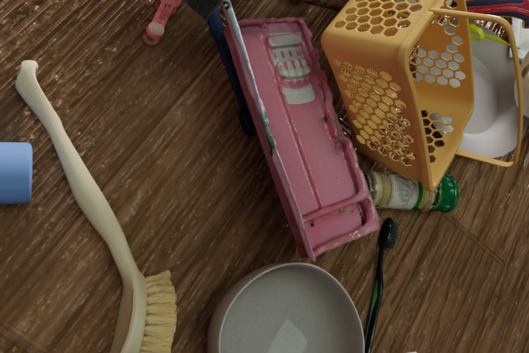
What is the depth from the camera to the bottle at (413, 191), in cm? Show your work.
Opposite edges: (369, 189), (459, 193)
Physical size across the line of sight ≈ 9.4 cm
Apparent size = √((459 - 369)² + (193 - 189)²) = 90 px
Focal length ≈ 590 px
Depth = focal length · physical size / apparent size = 590 · 9.4 / 90 = 61.6 cm
